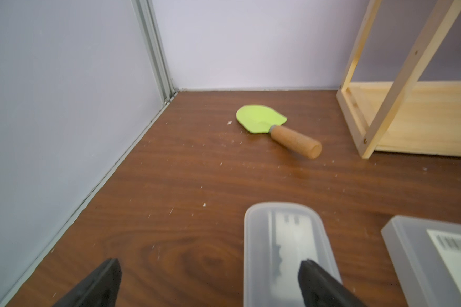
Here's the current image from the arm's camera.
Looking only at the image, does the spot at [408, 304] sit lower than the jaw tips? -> Yes
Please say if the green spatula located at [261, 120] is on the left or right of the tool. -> Right
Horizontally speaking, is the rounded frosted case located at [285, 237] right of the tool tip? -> Yes
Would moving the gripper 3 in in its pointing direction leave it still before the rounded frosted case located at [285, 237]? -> No
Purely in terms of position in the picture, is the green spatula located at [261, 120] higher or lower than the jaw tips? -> Higher
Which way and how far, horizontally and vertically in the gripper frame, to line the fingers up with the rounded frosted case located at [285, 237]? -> Right by 2.9 in / down by 2.2 in
